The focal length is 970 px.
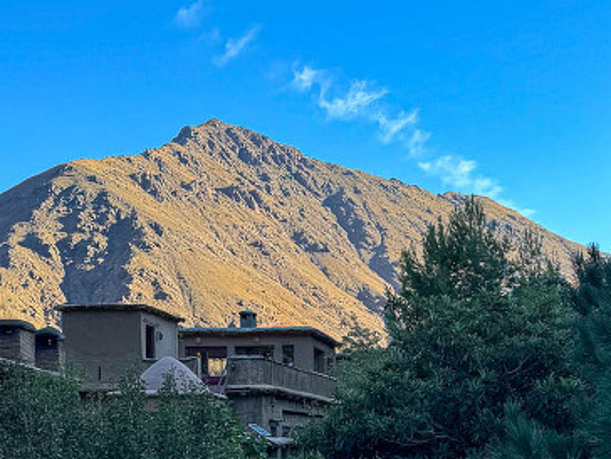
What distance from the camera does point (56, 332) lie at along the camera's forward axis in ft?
101

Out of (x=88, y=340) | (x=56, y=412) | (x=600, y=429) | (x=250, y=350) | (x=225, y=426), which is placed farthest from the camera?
(x=250, y=350)

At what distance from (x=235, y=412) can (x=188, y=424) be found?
17101mm

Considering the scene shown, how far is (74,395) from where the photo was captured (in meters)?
18.4

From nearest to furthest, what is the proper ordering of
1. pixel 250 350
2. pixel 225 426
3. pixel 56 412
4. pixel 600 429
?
pixel 600 429 → pixel 56 412 → pixel 225 426 → pixel 250 350

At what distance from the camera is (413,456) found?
1840 cm

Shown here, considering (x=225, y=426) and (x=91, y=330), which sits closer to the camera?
(x=225, y=426)

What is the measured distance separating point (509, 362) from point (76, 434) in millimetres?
7999

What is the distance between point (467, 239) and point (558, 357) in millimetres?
28398

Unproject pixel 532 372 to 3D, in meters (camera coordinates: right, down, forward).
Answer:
(4.34, 2.72, 18.39)

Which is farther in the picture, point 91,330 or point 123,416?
point 91,330

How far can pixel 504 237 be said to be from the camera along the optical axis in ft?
164

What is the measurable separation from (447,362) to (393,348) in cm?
115

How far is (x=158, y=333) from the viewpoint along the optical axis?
38975mm

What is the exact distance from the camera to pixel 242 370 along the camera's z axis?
1370 inches

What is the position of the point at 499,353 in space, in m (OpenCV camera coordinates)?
(3.64, 2.33, 18.12)

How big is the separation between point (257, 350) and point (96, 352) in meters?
11.9

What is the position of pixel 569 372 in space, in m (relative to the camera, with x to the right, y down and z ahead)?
(4.97, 2.68, 18.11)

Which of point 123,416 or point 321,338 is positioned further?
point 321,338

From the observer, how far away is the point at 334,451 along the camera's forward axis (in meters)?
19.1

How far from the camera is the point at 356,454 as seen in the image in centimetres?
1915

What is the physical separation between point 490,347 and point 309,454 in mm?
16524

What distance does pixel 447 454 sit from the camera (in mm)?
18115
